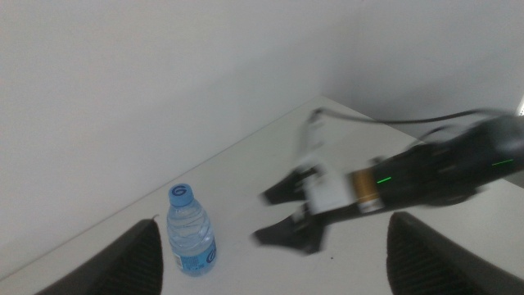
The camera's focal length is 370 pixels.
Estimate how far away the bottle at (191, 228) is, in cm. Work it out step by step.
Physical span ≈ 5.9 cm
Opposite edges: (168, 235), (210, 223)
Span in pixels = √((210 − 168)² + (235 − 223)²) = 44 px
Distance = focal length × physical span ÷ span in pixels = 370 × 5.9 ÷ 44 = 49.6 cm
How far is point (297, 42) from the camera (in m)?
0.81
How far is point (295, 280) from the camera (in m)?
0.54
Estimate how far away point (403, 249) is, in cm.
10.6
